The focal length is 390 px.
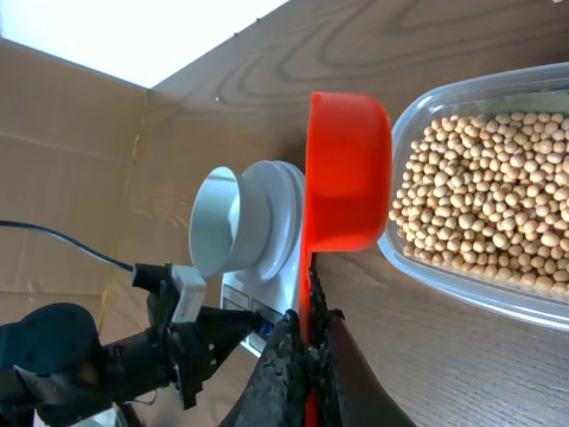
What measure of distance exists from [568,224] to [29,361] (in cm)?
35.6

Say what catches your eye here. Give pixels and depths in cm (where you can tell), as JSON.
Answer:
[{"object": "beans", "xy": [539, 202], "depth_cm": 19.9}, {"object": "scoop", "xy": [349, 172]}]

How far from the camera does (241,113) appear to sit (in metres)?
0.600

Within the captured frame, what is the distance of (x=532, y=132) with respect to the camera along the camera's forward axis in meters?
0.204

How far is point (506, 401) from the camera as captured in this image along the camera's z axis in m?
0.232

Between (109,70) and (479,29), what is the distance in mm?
986

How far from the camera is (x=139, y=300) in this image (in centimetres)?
85.6

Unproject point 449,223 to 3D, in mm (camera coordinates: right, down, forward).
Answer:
(95, 6, 216)

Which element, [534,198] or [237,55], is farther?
[237,55]

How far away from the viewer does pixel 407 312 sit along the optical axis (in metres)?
0.301

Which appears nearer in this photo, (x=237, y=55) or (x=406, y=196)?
(x=406, y=196)

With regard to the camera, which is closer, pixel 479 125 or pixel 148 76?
pixel 479 125

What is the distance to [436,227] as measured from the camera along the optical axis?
22.0 centimetres

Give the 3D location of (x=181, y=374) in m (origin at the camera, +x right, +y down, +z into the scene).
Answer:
(-0.094, 0.147, 0.356)

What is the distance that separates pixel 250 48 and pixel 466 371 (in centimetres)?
54.3

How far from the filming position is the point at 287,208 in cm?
39.3

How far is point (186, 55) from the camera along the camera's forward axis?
2.685 ft

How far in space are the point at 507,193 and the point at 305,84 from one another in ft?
1.042
